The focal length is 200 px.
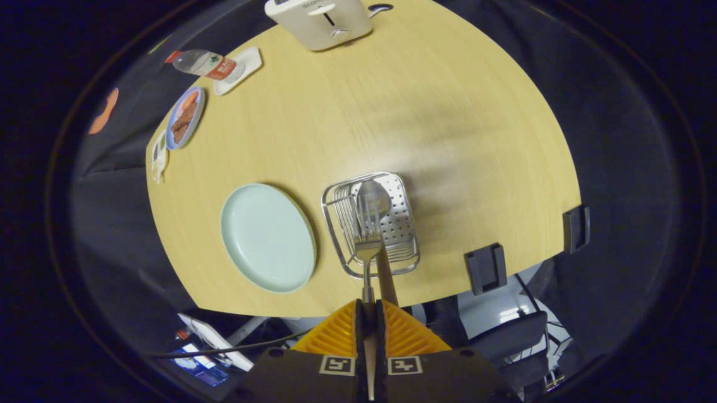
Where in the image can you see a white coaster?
(250,65)

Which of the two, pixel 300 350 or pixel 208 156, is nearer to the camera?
pixel 300 350

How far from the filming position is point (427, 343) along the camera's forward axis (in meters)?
0.072

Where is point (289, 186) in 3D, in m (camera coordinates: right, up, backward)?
(-0.104, 0.028, -0.294)

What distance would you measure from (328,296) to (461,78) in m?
0.455

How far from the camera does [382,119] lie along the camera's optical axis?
0.839ft

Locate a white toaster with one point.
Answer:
[319,11]

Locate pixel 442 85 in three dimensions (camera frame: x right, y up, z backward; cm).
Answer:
(11.7, 19.7, -23.0)

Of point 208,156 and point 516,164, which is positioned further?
point 208,156

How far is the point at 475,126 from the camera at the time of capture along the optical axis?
229 mm

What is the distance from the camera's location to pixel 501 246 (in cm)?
22.4

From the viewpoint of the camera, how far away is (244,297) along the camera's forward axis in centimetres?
35.6

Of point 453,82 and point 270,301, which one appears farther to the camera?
point 270,301

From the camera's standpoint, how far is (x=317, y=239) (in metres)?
0.294

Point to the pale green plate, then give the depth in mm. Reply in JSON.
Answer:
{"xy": [267, 238], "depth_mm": 311}

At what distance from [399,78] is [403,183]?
18.3 cm

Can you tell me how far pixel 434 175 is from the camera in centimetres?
25.0

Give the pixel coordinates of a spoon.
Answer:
(374, 200)

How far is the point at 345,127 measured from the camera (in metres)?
0.267

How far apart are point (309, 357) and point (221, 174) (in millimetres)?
385

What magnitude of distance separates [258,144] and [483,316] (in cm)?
146.0

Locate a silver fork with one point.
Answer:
(368, 251)

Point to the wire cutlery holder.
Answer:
(335, 217)
